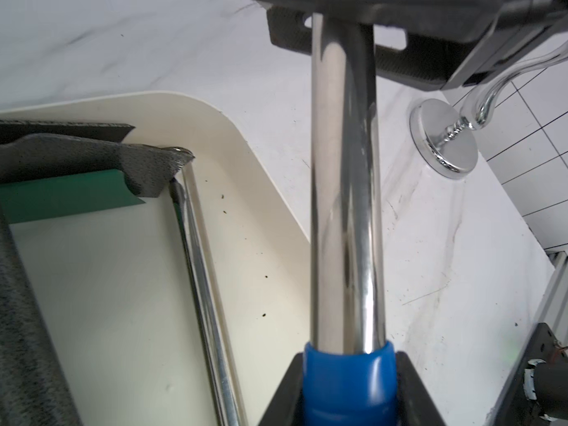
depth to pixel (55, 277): 9.4 inches
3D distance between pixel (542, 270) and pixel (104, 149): 26.2 inches
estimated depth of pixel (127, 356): 9.2 inches
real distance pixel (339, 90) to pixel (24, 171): 8.8 inches
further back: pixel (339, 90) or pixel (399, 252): pixel (399, 252)
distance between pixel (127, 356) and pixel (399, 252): 11.5 inches
